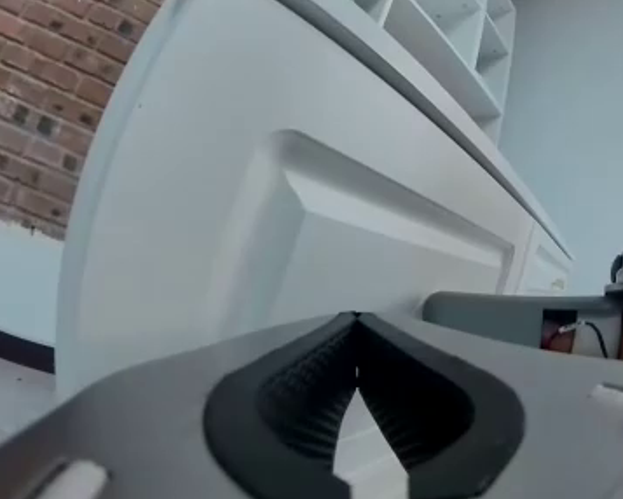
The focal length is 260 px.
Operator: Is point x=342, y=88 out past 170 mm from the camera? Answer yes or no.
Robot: no
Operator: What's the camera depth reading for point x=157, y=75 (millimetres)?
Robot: roughly 70 mm
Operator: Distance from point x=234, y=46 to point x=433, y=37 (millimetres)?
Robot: roughly 817 mm
